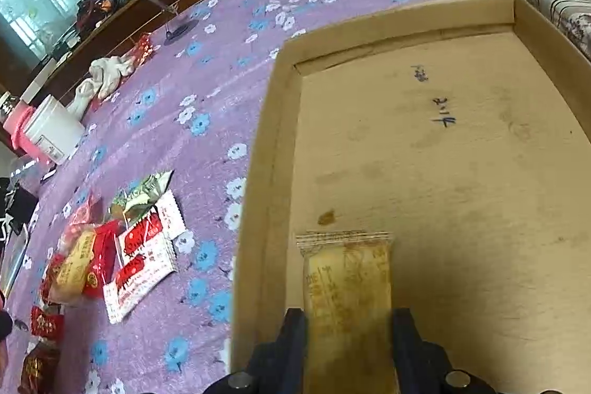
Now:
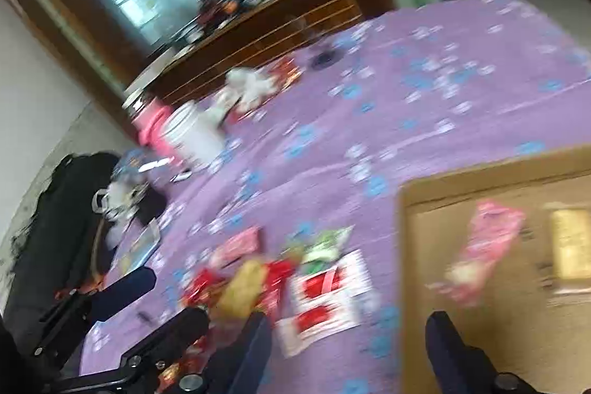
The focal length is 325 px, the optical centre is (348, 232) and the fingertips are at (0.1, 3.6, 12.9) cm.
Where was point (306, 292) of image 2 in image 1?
[126, 248]
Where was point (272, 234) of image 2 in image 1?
[107, 201]
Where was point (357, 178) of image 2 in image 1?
[183, 120]
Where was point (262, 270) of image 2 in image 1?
[93, 238]
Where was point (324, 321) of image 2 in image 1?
[137, 273]
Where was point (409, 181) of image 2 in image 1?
[234, 109]
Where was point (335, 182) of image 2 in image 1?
[165, 131]
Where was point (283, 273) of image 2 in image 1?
[108, 235]
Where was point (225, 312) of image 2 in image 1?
[61, 291]
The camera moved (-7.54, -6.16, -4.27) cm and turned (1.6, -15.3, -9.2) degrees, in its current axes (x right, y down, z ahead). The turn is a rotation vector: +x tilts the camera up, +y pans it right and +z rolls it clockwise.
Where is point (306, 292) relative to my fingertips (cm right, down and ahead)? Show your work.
Same point in image 1: (126, 248)
Lens distortion: too large to triangulate
Depth ≈ 30.2 cm
Right of the camera ≈ -4.0 cm
Down from the camera ≈ 5.7 cm
From the fingertips = (right, down, depth) − fingertips = (-4.0, 5.7, 30.2) − (0.1, 3.6, 12.9) = (-4.1, 2.1, 17.3) cm
Would the fingertips close on that exact spot? no
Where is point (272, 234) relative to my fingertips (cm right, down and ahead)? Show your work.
Same point in image 1: (107, 201)
Lens distortion: too large to triangulate
Depth ≈ 37.6 cm
Right of the camera ≈ -9.0 cm
Down from the camera ≈ 0.3 cm
From the fingertips = (right, down, depth) − fingertips = (-9.0, 0.3, 37.6) − (0.1, 3.6, 12.9) = (-9.1, -3.3, 24.7) cm
Would the fingertips close on that exact spot? no
